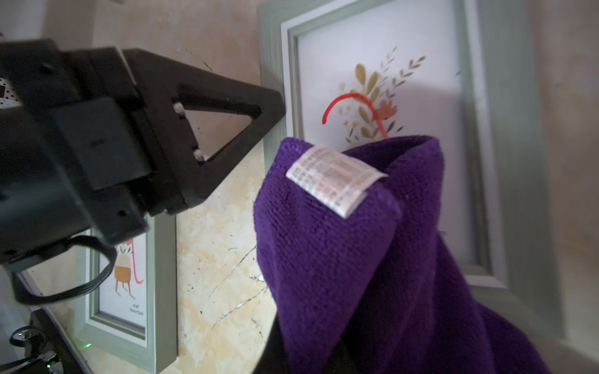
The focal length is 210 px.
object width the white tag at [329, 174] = 1.1 in
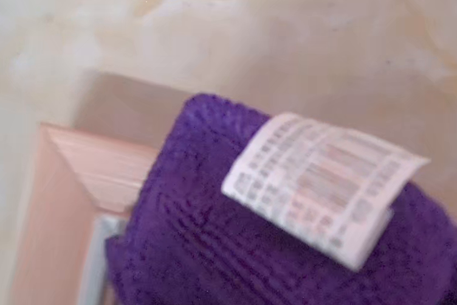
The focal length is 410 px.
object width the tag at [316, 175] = 1.1 in
